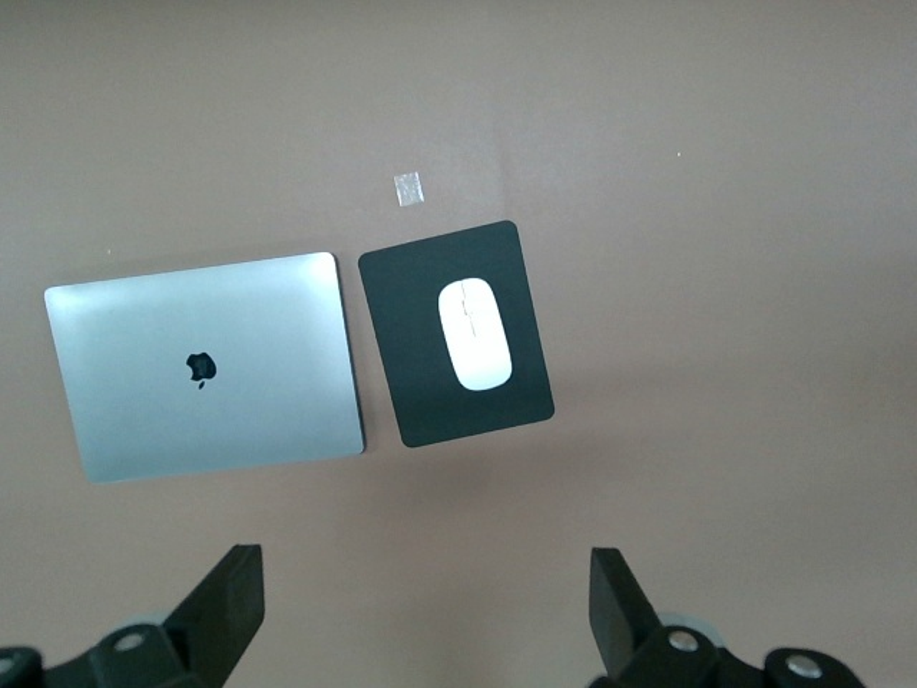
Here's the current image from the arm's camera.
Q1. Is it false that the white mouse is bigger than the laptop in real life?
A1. yes

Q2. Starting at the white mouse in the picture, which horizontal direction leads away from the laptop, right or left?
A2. right

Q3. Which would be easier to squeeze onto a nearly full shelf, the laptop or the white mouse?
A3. the white mouse

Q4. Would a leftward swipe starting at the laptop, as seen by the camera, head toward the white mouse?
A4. no

